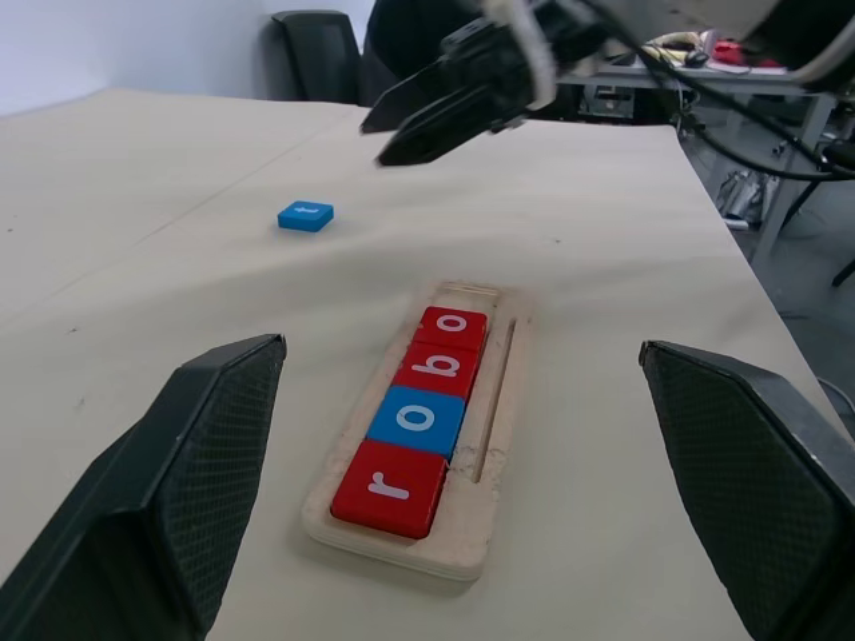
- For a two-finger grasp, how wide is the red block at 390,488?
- 3.2 cm.
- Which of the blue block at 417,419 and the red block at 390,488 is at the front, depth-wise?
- The red block.
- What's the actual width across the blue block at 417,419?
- 3.1 cm.
